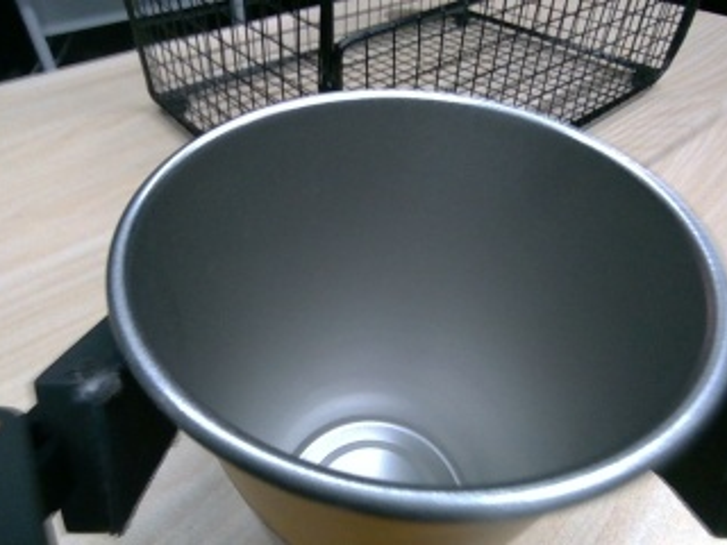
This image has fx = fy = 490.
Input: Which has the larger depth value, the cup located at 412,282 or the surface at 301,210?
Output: My answer is the cup located at 412,282.
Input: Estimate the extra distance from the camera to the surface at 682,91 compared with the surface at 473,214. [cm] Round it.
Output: 26 centimetres behind.
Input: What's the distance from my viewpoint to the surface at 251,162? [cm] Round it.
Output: About 10 centimetres.
